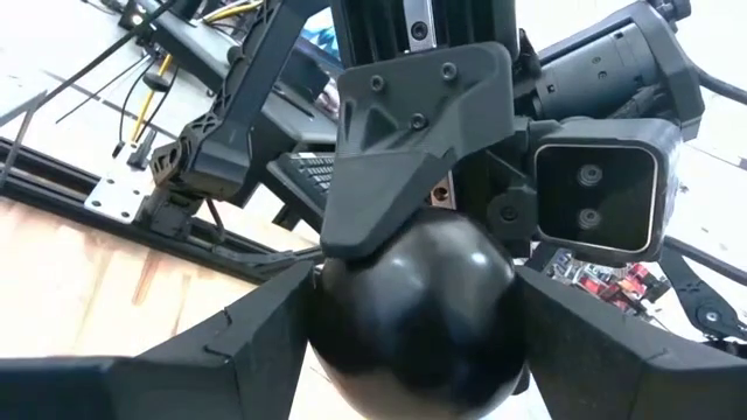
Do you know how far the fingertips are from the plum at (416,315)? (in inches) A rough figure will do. The gap is 1 in.
